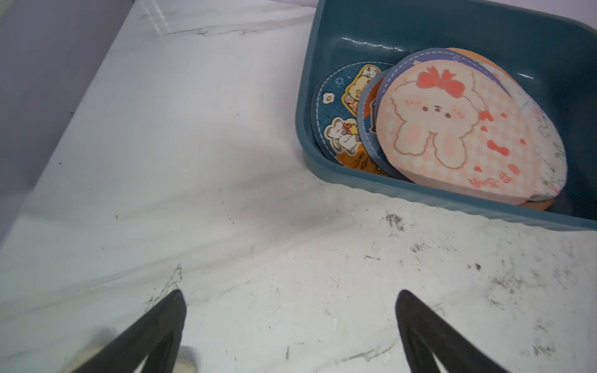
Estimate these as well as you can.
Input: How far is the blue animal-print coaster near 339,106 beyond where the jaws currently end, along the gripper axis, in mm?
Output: 227
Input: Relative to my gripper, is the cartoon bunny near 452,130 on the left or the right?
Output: right
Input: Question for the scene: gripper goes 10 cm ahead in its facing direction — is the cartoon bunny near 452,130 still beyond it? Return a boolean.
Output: True
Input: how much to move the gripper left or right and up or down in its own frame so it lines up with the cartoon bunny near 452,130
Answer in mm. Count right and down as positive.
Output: 175, -33
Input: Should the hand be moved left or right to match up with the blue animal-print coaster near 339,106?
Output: right
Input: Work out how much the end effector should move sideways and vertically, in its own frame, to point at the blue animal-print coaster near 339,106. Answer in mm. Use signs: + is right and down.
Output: 58, -49
